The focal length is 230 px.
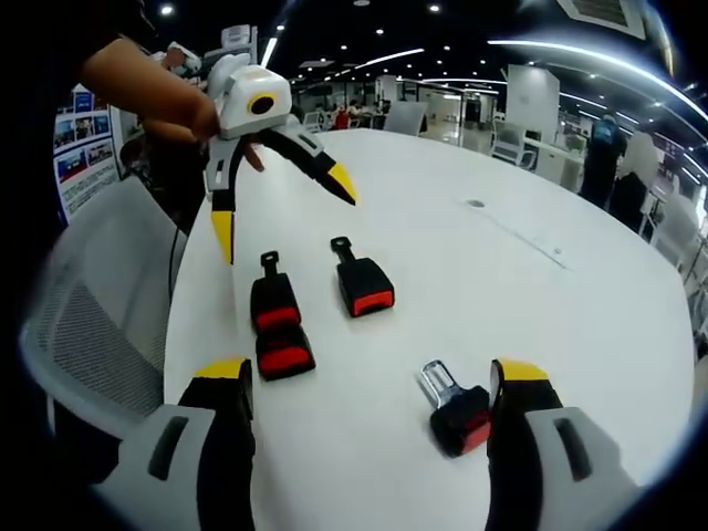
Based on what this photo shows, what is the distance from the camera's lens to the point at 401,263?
31.5cm

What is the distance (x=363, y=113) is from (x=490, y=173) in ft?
16.11

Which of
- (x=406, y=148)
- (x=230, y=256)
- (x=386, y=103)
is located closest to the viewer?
(x=230, y=256)

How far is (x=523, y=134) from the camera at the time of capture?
1880 mm

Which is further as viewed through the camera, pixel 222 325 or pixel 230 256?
pixel 222 325

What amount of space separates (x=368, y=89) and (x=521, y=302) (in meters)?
7.23

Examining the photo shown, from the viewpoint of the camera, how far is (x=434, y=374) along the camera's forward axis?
0.18 meters

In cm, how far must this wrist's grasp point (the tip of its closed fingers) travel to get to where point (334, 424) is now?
8.0

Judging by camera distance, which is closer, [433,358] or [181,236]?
[433,358]

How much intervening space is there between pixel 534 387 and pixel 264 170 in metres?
0.92

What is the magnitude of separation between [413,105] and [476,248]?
1.69m

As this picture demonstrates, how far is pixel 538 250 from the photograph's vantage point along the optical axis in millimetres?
330

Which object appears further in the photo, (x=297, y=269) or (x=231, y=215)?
(x=297, y=269)

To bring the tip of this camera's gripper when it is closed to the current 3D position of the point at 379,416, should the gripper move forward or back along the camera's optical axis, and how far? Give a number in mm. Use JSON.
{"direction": "forward", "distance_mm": 33}

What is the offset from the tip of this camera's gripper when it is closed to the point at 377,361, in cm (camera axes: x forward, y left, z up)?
(7.7, -1.2, -3.2)

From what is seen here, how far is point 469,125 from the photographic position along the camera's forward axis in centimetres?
445.5

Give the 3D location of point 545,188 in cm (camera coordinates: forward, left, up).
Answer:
(62.7, -67.5, 25.9)

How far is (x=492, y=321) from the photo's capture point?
8.94 inches

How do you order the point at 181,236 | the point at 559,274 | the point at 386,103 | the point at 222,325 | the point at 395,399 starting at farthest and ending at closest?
the point at 386,103 > the point at 181,236 > the point at 559,274 > the point at 222,325 > the point at 395,399

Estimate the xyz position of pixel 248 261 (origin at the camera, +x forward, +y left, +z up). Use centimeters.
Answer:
(33.3, 17.4, -0.3)

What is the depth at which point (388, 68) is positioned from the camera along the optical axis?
4.91 meters

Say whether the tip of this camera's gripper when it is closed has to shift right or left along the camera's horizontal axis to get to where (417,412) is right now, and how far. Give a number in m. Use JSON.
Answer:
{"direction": "right", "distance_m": 0.043}

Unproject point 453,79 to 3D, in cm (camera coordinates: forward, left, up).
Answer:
(439.1, -239.7, 470.5)

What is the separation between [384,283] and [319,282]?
3.54 inches

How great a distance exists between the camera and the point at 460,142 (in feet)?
13.55

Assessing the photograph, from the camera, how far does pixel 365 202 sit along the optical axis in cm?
48.0

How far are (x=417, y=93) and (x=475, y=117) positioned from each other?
5.459ft
